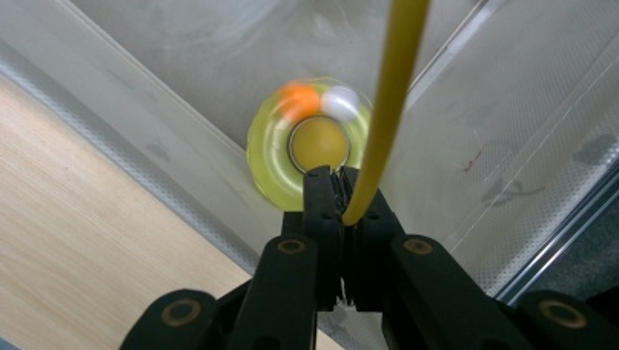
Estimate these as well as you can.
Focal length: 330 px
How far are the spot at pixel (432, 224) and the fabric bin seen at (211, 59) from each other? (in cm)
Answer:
They're about 21.4 cm apart.
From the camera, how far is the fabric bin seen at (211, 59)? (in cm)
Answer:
Its depth is about 26.8 cm.
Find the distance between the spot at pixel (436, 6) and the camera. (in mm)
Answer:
It's 275 mm away.
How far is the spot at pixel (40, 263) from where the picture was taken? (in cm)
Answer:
It's 28.5 cm away.
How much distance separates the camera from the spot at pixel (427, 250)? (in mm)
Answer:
72 mm, roughly.
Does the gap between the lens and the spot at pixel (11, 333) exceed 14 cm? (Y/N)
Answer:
Y
